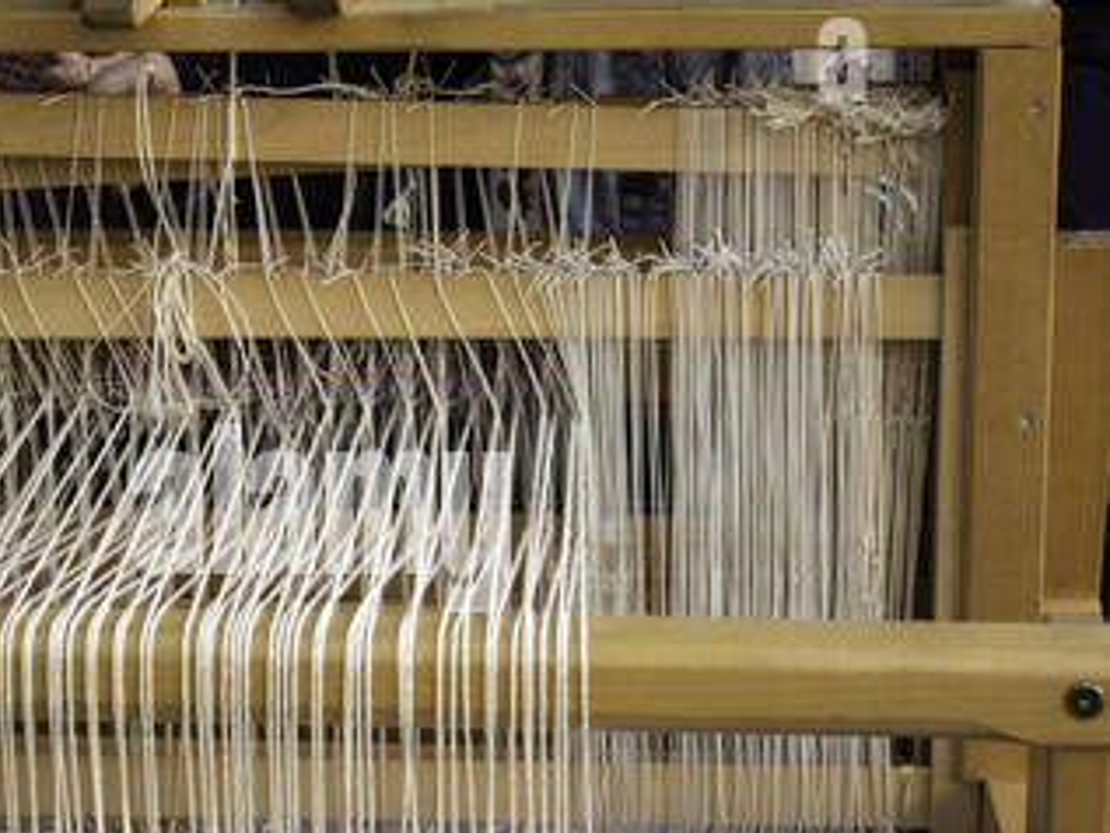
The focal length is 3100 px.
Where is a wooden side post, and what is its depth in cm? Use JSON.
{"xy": [1013, 348], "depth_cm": 175.6}
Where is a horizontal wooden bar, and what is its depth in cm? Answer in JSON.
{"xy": [211, 313], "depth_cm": 181.2}
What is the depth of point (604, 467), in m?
1.83
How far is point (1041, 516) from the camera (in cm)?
177.3
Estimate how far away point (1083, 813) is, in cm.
156.3
